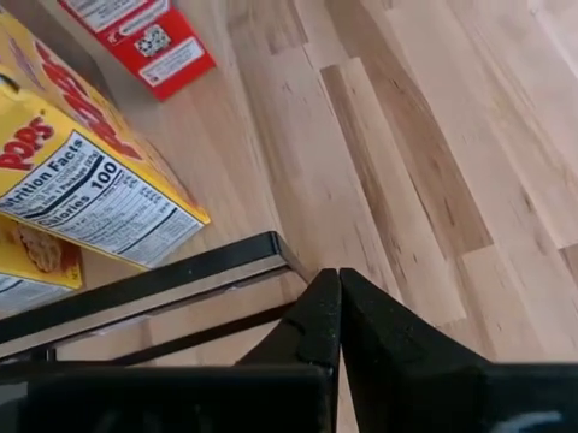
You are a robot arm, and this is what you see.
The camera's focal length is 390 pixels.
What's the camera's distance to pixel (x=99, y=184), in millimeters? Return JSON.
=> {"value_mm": 140}
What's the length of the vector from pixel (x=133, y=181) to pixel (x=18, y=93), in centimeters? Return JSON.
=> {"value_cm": 5.1}
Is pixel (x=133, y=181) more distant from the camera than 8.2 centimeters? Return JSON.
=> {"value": true}
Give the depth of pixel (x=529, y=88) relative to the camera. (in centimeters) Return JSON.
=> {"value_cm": 36.1}
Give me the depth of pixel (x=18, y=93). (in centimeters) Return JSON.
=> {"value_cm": 10.6}
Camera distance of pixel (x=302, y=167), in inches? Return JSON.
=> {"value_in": 15.0}
